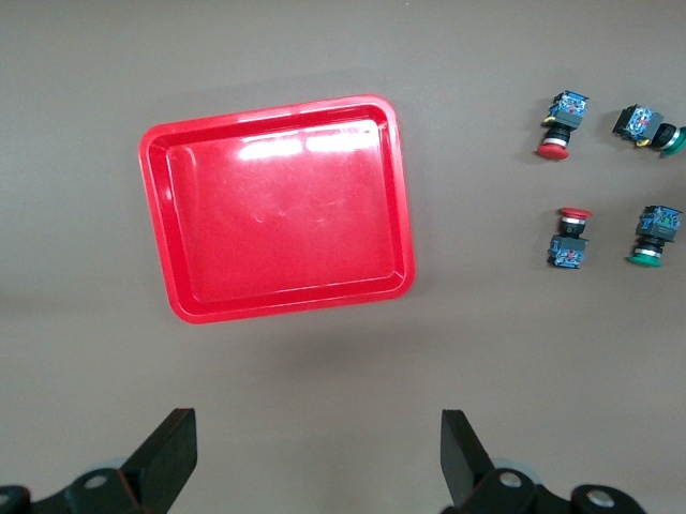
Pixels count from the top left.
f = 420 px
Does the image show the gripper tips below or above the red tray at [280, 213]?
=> Below.
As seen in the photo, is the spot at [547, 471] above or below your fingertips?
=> Below.
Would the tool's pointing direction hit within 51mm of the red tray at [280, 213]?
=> No.
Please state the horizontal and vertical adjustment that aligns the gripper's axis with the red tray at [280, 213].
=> Left by 79mm, then up by 92mm.
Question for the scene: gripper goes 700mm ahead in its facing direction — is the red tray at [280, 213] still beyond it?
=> No.
